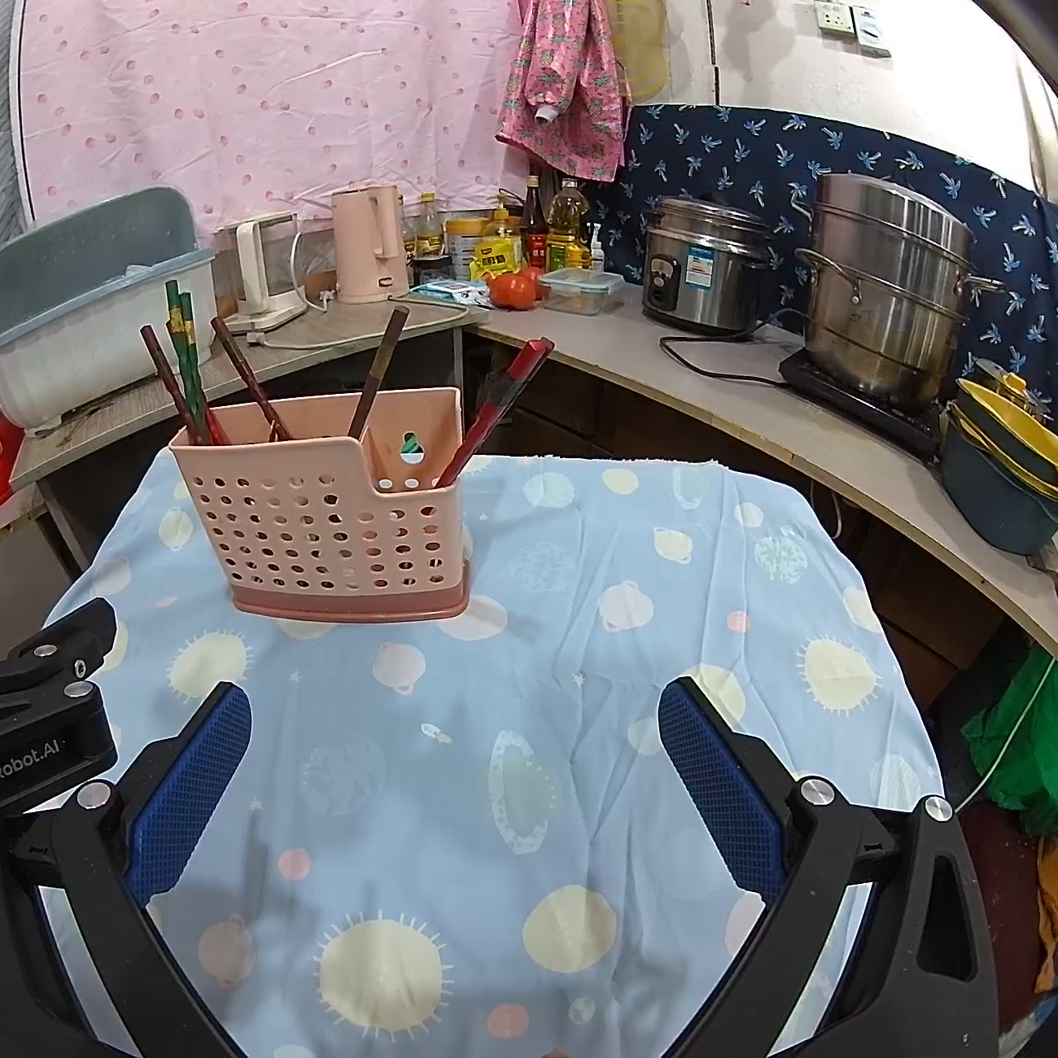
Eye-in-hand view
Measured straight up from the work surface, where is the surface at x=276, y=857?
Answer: 0.0 cm
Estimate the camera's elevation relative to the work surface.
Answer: 26.9 cm
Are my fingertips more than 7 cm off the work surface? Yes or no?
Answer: Yes
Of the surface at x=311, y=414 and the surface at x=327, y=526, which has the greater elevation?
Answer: The surface at x=311, y=414
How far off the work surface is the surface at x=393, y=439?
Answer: 10.3 cm
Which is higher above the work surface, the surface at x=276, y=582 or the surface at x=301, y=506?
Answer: The surface at x=301, y=506
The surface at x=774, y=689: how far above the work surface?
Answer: 0.0 cm
